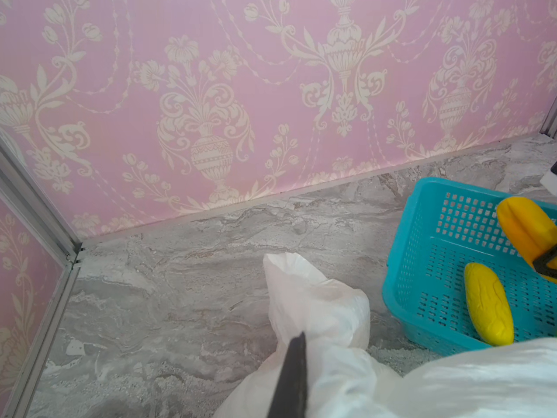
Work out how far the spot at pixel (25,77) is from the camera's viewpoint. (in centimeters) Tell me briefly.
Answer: Around 47.2 centimeters.
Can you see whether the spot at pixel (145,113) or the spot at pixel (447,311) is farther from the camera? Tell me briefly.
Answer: The spot at pixel (145,113) is the farther one.
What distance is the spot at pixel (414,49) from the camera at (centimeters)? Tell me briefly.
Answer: About 54.8 centimeters.
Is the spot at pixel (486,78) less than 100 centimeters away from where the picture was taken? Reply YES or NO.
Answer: YES
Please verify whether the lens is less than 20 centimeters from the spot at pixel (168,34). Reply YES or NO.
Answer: NO
